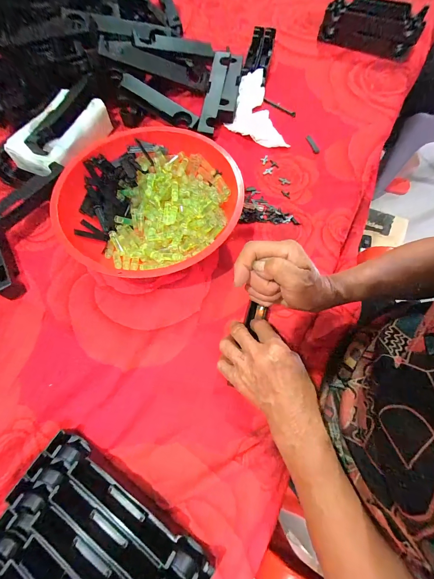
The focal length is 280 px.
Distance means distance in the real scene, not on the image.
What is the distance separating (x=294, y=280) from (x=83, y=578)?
0.33m

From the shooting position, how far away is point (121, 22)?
51.7 centimetres

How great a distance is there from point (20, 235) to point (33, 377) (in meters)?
0.22

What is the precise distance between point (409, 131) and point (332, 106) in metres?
0.47

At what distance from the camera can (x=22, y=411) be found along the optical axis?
0.33 meters

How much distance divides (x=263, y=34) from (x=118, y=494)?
88.5 cm

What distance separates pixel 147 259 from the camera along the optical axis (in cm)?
38.4

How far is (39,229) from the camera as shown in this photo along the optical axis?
1.410ft

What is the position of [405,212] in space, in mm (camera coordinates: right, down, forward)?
(757, -311, 1105)

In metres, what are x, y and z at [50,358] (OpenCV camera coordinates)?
(-0.216, 0.089, 0.356)

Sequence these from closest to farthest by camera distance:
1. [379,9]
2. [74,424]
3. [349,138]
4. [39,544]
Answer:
[39,544] < [74,424] < [349,138] < [379,9]

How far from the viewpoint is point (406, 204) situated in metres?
1.10

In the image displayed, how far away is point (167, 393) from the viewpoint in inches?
12.53

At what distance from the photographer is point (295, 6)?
2.280 ft

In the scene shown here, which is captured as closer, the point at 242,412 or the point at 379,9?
the point at 242,412

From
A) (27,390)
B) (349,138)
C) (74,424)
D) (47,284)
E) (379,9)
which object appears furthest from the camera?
(379,9)

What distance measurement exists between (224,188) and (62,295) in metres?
0.27

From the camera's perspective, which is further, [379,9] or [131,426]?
[379,9]

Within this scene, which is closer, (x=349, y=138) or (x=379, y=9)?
(x=349, y=138)

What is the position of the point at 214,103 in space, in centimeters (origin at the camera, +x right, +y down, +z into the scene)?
(-0.4, -35.3, 52.3)

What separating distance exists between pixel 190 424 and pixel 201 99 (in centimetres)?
61.9

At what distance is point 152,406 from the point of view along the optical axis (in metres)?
0.31

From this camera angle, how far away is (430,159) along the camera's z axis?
117.2cm
